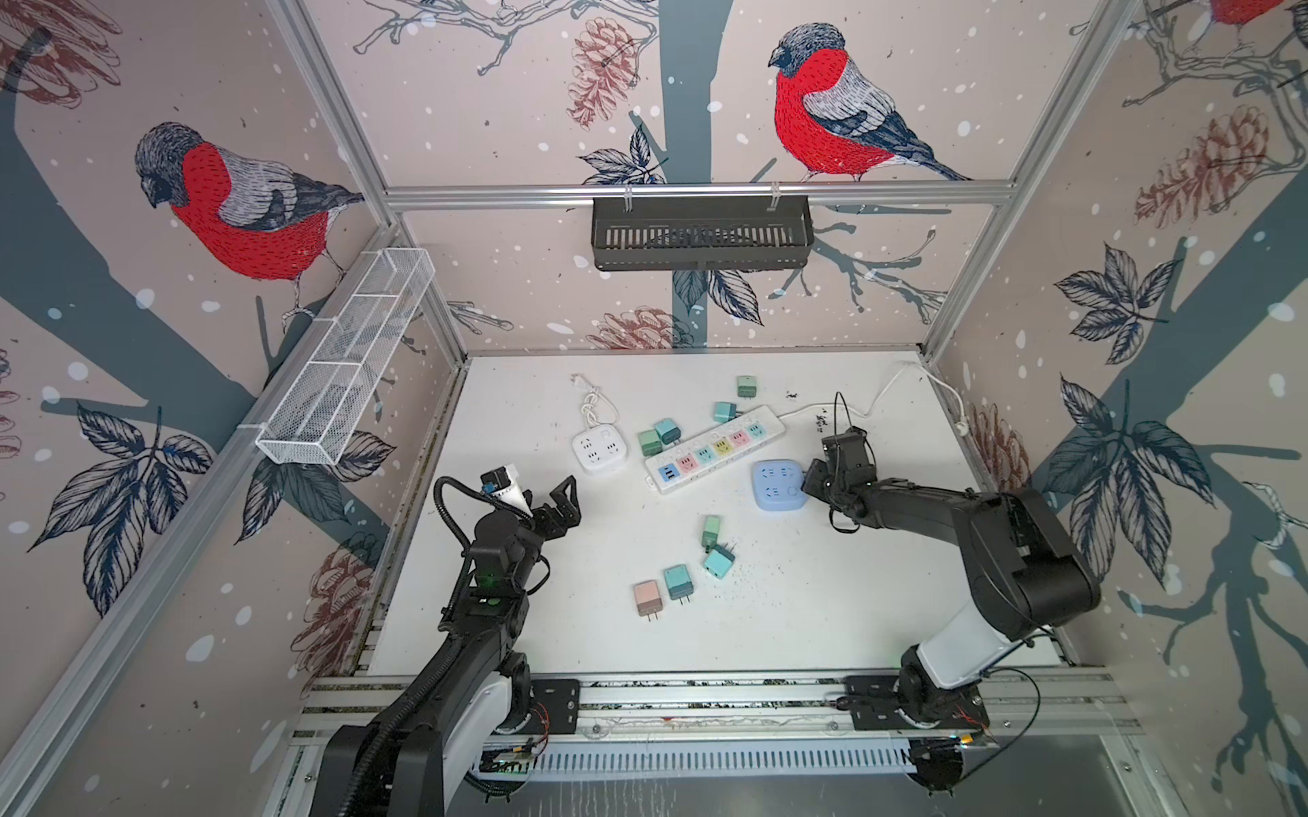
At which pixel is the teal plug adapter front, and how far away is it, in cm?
(680, 586), 84.6 cm
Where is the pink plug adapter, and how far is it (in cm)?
(648, 600), 83.3 cm
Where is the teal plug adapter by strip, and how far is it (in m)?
(723, 412), 1.090 m
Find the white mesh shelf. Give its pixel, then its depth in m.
(299, 431), 0.701 m
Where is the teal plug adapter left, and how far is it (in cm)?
(669, 433), 105.1 cm
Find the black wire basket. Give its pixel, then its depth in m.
(646, 236), 1.079 m
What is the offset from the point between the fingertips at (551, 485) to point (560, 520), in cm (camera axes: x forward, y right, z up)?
-8.3, 3.4, -3.9
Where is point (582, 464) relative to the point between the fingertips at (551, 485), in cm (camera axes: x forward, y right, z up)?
14.5, 2.9, 1.6
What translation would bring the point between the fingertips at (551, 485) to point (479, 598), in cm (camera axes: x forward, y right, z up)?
-20.1, -4.9, -11.2
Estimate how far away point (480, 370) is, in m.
1.22
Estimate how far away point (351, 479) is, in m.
0.88
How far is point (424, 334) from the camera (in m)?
1.15
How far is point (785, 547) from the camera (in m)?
0.92
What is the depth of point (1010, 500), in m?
0.53
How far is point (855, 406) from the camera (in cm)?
110.0
